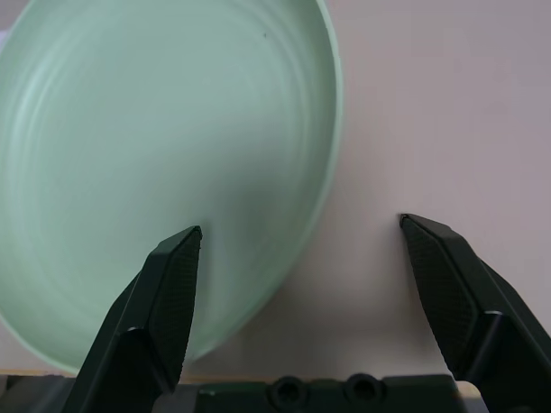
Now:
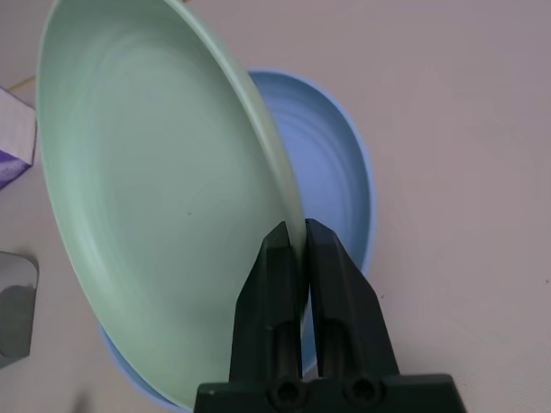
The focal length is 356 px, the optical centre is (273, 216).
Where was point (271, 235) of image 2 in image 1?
on the gripper
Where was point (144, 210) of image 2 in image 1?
out of view
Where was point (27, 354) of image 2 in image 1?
out of view
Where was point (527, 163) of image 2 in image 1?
out of view
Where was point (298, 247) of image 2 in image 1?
moved
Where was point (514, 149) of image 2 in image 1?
out of view
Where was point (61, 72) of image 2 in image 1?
out of view
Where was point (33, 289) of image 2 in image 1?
out of view
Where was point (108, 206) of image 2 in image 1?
out of view
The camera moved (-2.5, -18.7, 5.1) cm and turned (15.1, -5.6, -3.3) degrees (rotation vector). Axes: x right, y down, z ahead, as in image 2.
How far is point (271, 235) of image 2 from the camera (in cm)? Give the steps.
Match in image 1: it moves with the camera, so can't triangulate
Depth by eye ≈ 11.4 cm
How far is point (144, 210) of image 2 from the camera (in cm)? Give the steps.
Match in image 1: out of view, so can't triangulate
Depth by eye ≈ 19.2 cm
